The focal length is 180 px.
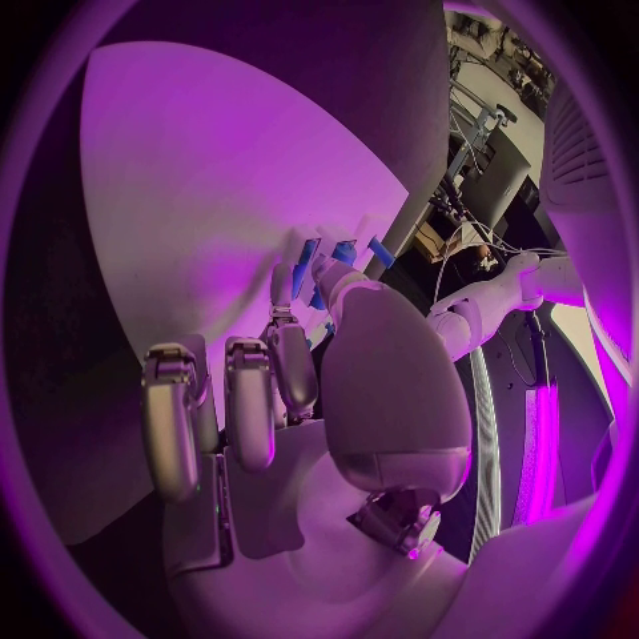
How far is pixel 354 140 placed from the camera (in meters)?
0.104

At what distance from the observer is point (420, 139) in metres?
0.175

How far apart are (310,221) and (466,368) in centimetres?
301.8

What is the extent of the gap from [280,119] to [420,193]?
1.440 ft

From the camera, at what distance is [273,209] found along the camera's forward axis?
9.7 centimetres

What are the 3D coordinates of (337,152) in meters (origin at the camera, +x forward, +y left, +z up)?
(0.101, -0.016, 0.090)

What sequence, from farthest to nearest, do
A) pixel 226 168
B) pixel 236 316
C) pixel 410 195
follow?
pixel 410 195
pixel 236 316
pixel 226 168

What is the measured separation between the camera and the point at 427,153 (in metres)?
0.232

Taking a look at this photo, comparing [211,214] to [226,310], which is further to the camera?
[226,310]

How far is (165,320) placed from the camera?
79mm

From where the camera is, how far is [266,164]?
75mm

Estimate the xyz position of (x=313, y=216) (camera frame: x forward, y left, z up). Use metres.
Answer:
(0.128, 0.001, 0.062)

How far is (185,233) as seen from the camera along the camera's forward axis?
0.212 ft

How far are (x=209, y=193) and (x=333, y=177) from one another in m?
0.089

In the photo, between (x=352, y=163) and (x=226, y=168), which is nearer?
(x=226, y=168)

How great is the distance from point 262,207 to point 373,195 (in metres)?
0.142

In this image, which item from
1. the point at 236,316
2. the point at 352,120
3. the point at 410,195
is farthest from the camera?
the point at 410,195

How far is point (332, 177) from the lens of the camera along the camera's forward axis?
0.115 meters

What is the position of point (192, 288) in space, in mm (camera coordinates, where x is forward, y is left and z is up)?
(84, 67, 13)

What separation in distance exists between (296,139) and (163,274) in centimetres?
8.5

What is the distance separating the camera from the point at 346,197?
0.143m

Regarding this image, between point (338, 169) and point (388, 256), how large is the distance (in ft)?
0.518

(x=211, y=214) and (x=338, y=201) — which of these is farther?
(x=338, y=201)
